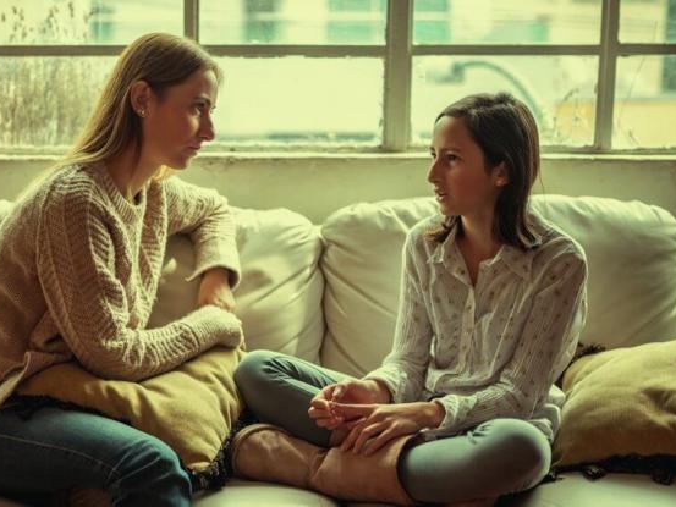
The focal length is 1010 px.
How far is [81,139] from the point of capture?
2.08 metres

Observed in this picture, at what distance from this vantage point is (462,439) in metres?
1.83

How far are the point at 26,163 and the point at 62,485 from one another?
3.80 feet

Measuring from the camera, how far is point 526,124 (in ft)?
6.68

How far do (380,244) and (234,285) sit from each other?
0.37 meters

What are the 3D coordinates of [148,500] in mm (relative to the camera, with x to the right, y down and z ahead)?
(-327, 426, 1730)

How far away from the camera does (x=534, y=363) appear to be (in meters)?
1.94

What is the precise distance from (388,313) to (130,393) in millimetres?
714

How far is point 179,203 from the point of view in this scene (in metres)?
2.31

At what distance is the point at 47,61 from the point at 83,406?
124cm

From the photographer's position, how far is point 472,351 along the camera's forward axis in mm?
2042

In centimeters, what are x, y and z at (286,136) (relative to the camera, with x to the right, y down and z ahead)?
(-14, -33, 283)

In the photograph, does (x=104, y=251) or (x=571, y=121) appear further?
(x=571, y=121)

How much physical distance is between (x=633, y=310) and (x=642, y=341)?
7cm

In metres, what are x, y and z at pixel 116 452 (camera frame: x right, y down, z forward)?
(-0.39, 0.35, 1.77)

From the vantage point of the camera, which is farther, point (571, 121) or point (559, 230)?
point (571, 121)

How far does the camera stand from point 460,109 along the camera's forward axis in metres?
2.02

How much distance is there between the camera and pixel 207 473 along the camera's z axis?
1879mm

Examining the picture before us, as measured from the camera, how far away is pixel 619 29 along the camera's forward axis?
2.79 metres

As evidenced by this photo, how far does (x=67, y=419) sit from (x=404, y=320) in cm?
72

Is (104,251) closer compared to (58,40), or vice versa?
(104,251)
